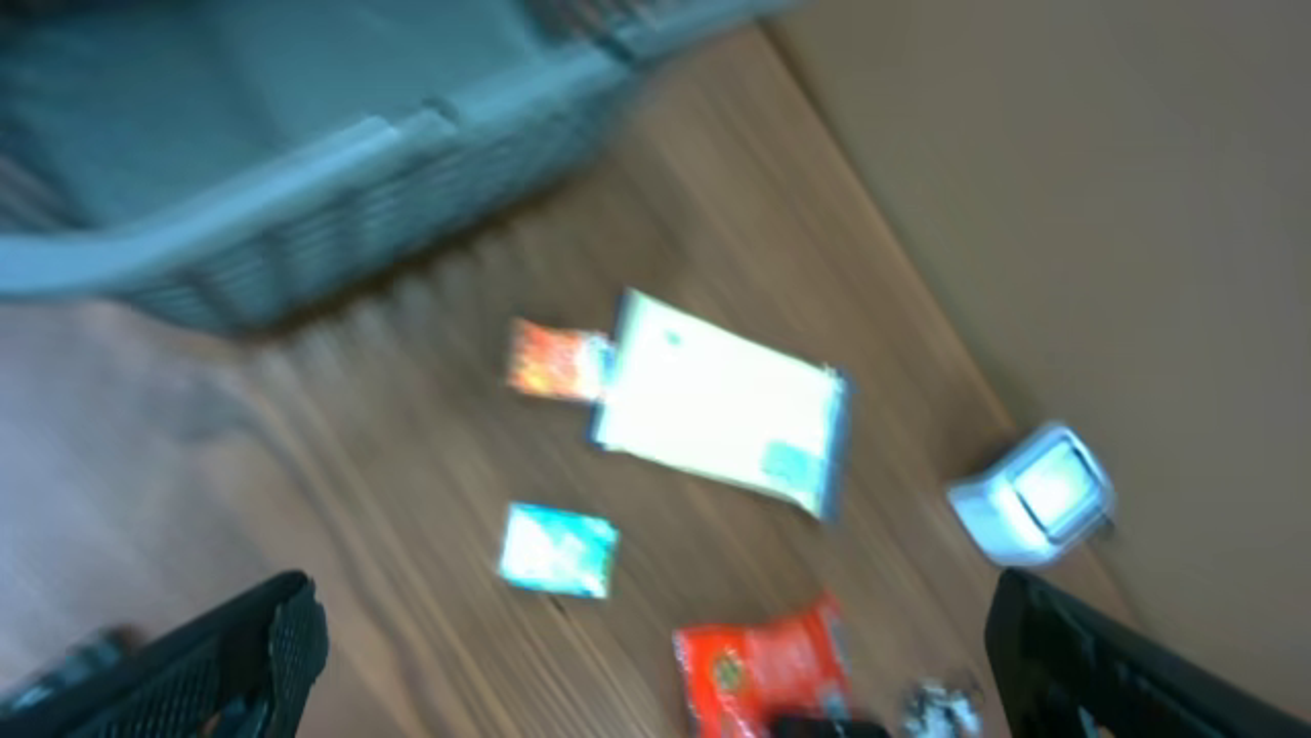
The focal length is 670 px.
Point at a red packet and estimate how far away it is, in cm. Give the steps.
Location: (558, 357)
Edge pixels: (510, 354), (605, 370)
Apparent size = √((605 − 510)² + (370 − 354)²) = 96 px
True size ≈ 7.4 cm
Distance = focal length × true size ÷ apparent size = 670 × 7.4 ÷ 96 = 51.6 cm
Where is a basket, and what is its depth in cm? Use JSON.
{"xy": [252, 142], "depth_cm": 45.4}
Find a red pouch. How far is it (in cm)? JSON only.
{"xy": [763, 673], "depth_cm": 53.3}
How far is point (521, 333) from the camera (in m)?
0.506
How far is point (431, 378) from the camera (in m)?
0.501
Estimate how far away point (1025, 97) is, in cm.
56.9
